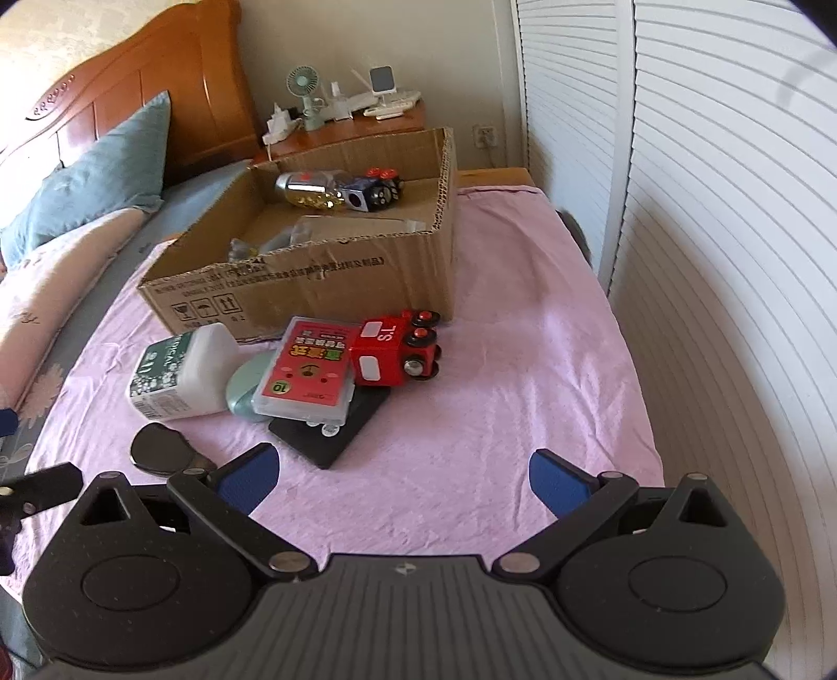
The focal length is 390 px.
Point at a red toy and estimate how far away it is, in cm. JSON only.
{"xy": [393, 350], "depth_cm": 21.8}
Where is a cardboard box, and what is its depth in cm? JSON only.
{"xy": [359, 277], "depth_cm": 24.0}
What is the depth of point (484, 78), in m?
1.004
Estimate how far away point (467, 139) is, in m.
1.173
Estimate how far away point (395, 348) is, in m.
0.218
